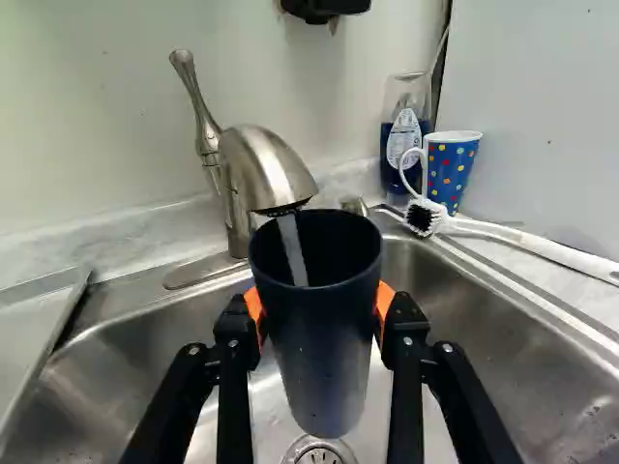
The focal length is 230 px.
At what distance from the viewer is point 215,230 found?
429 millimetres

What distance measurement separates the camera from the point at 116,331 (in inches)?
12.07

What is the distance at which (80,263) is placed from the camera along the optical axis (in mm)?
364

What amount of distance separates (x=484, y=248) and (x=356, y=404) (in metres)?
0.321

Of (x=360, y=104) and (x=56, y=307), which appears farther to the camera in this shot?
(x=360, y=104)

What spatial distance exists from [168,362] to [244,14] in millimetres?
528

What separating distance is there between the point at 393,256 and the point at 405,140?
22.0 cm

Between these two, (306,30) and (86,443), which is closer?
(86,443)

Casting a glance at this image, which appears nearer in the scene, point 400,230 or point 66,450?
point 66,450

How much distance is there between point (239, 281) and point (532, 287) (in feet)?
1.292

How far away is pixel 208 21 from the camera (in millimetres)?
317

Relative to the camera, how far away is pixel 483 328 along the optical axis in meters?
0.316

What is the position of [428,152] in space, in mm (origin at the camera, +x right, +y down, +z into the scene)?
(186, -150, 391)

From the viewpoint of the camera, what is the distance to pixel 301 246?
0.507 feet

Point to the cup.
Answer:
[322,348]

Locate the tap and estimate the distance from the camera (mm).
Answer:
[276, 173], 141 mm

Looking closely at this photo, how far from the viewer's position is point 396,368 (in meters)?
0.109

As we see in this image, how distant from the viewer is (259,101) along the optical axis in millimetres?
387

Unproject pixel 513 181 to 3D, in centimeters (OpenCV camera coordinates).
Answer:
(30.9, -9.5, 36.4)
